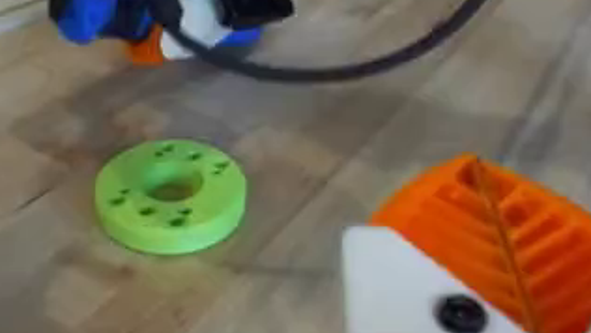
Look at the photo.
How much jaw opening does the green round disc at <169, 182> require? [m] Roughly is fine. 0.09
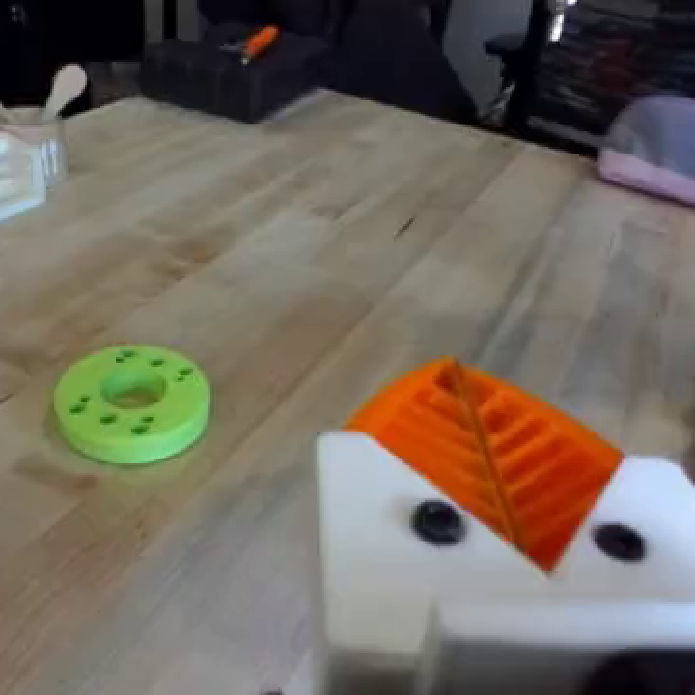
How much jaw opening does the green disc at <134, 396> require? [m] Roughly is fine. 0.09
